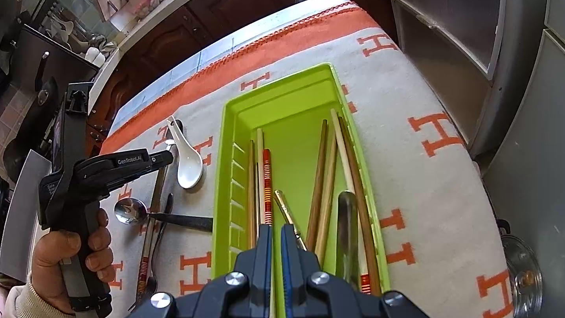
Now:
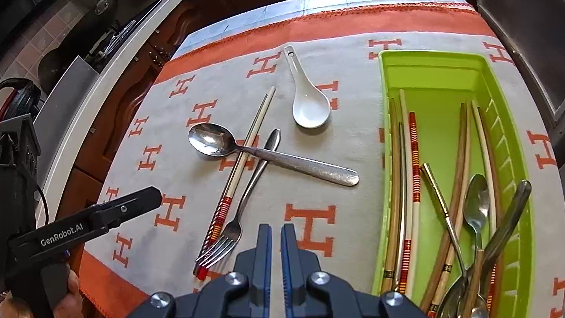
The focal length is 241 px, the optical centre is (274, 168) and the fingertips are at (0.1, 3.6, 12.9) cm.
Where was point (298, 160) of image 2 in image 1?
[183, 218]
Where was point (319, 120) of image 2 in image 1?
[194, 180]
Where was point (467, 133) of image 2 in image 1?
[326, 151]
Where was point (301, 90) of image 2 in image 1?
[183, 154]
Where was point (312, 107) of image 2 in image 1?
[191, 168]
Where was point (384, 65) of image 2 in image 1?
[229, 114]
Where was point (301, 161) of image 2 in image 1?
[185, 218]
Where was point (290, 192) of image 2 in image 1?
[182, 245]
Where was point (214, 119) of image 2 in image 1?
[133, 192]
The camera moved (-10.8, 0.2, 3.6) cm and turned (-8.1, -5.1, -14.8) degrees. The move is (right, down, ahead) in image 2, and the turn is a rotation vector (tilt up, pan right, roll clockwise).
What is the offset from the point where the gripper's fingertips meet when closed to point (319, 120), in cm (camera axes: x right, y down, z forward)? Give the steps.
Same point in image 1: (194, 180)
Lens distortion: small
With the camera's turn undone = (194, 180) rotated by (8.1, 5.1, 14.8) degrees = (220, 129)
Disparity in x = 220 - 319 = -99 px
Pixels from centre = 220 - 274 = -54 px
Depth = (focal length * move right - pixels from centre * move ahead) / disparity = (241 * (-10.8) - (-54) * 3.6) / (-99) = (-2602.8 - (-194.4)) / (-99) = -2408.4 / (-99) = 24.3 cm
Right of the camera = (x - centre x) * depth / focal length = (319 - 274) * 24.3 / 241 = 4.5 cm
Down from the camera = (y - centre y) * depth / focal length = (120 - 168) * 24.3 / 241 = -4.8 cm
Offset = (right, down, depth) - fingertips = (4.5, -4.8, 24.3) - (0.1, 3.6, 12.9) = (4.4, -8.4, 11.4) cm
If I closed now, would that point be between the fingertips? no
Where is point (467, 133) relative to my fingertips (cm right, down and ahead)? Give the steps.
Same point in image 1: (326, 151)
Lens distortion: too large to triangulate
Depth ~ 16.7 cm
Right of the camera ~ 17.7 cm
Down from the camera ~ -3.2 cm
Offset = (right, down, depth) - fingertips = (17.7, -3.2, 16.7) - (0.1, 3.6, 12.9) = (17.6, -6.8, 3.8) cm
If I closed now, would that point be between the fingertips? no
